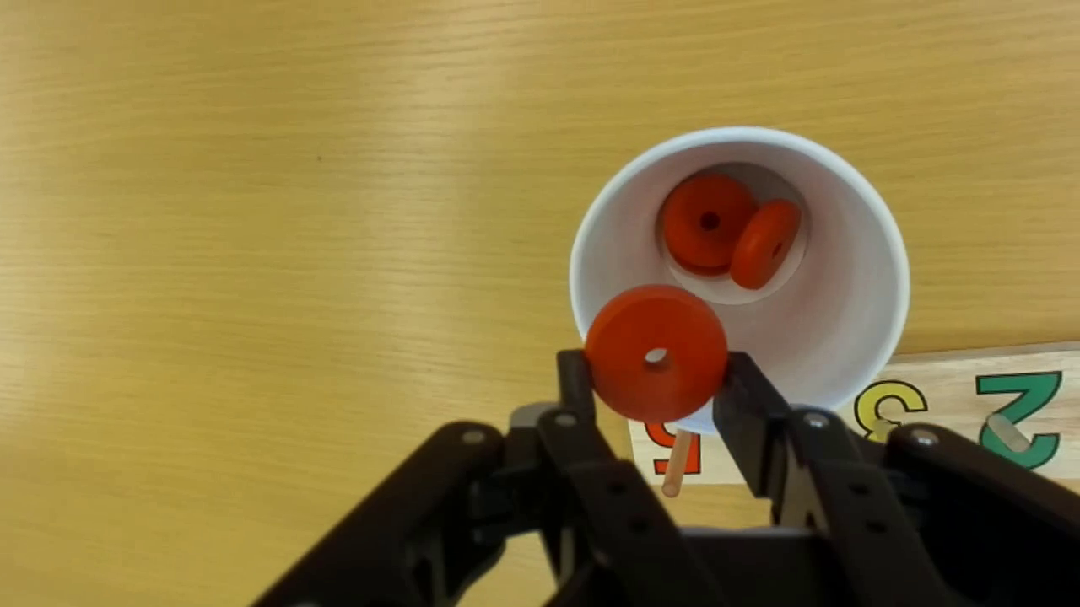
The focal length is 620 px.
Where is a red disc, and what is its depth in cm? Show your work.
Position in the image: (654, 340)
Edges: (640, 287), (674, 419)
Size in pixels = √((674 − 640)² + (419 − 287)²) = 136 px
True size ≈ 3.7 cm
Depth = focal length × true size / size in pixels = 620 × 3.7 / 136 = 16.9 cm
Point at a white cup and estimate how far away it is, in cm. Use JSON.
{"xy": [815, 325], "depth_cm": 20.6}
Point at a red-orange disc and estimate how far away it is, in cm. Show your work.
Position in the image: (770, 233)
Edges: (742, 285), (787, 201)
Size in pixels = √((787 − 742)² + (285 − 201)²) = 95 px
True size ≈ 3.5 cm
Depth = focal length × true size / size in pixels = 620 × 3.5 / 95 = 22.8 cm
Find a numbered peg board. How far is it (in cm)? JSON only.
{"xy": [999, 393], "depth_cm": 24.6}
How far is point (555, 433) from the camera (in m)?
0.122
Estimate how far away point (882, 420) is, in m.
0.261
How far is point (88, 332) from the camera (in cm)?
41.4
